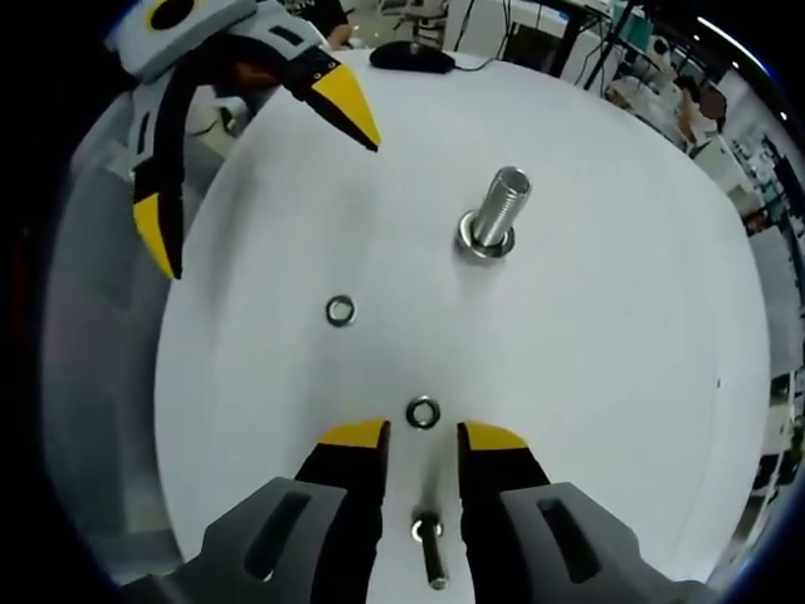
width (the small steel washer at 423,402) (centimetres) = 1.9
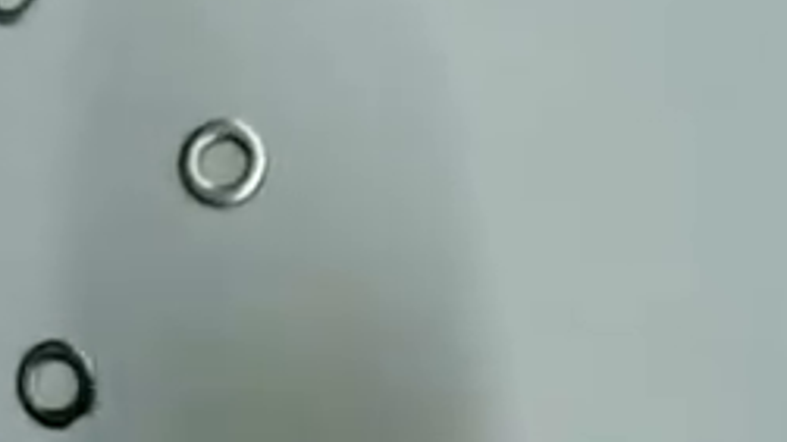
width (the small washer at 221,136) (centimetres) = 1.9
